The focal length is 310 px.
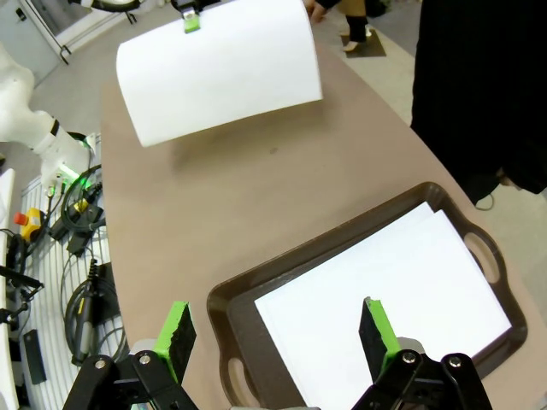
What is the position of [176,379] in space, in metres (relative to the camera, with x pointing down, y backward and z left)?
(0.067, -0.107, 0.039)

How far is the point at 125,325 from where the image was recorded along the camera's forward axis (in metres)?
0.45

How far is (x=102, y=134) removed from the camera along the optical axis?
68.3 cm

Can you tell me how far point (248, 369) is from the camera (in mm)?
380

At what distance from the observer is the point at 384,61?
1837mm

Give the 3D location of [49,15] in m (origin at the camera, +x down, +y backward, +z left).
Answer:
(-2.419, -2.471, 2.765)

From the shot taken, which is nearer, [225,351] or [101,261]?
[225,351]

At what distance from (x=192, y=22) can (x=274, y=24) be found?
0.396ft

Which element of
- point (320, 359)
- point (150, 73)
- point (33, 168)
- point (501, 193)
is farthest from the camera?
point (33, 168)

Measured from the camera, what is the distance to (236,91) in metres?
0.44

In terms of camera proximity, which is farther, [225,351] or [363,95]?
[363,95]

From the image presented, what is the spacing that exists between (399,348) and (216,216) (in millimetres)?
435

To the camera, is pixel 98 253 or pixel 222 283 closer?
pixel 222 283

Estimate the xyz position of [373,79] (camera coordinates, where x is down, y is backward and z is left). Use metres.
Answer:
(-0.844, -1.773, -0.630)

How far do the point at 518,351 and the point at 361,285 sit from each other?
0.880ft

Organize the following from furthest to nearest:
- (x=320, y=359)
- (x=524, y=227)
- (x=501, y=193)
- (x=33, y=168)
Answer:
(x=33, y=168) → (x=501, y=193) → (x=524, y=227) → (x=320, y=359)

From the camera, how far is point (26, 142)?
0.62 m

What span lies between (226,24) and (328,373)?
500mm

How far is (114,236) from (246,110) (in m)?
0.34

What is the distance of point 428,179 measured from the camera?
457mm

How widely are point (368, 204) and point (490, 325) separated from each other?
26.1cm

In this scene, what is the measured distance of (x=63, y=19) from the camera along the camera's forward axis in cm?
261.5

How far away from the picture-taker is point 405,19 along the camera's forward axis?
205.2 cm
